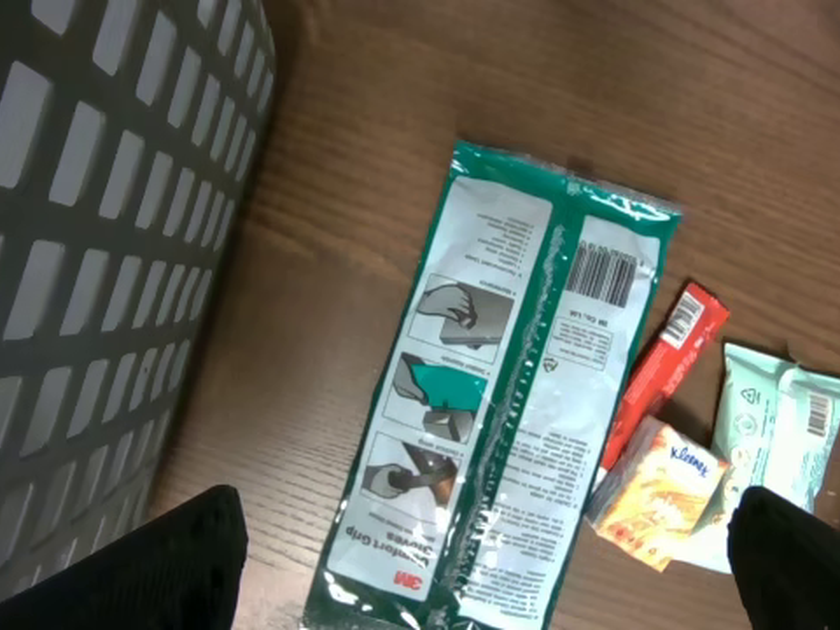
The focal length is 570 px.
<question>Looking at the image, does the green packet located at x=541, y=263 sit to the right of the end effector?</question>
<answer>yes</answer>
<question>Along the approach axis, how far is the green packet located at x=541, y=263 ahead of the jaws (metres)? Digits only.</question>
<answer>0.235</answer>
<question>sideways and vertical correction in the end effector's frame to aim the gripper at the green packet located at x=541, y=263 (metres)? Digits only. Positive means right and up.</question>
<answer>0.032, -0.045</answer>
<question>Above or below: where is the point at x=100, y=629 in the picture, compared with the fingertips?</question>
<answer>below</answer>
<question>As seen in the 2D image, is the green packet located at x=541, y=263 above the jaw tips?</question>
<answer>yes</answer>
